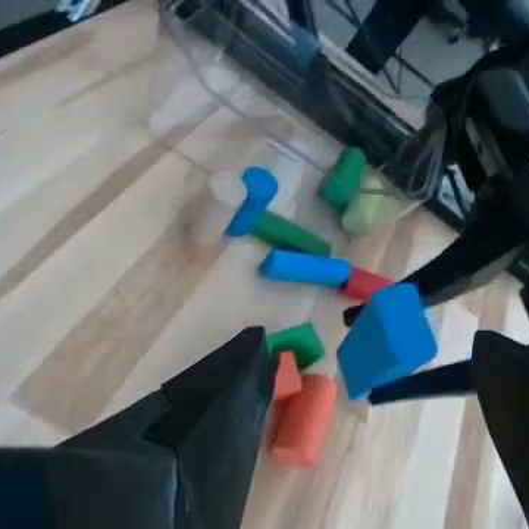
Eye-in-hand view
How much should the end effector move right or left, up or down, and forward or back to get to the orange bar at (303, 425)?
3.0 cm left; 15.9 cm down; 17.1 cm forward
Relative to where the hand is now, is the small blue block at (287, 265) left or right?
left
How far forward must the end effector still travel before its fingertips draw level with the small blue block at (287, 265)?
27.5 cm
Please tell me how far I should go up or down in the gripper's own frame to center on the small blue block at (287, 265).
8.1 cm down
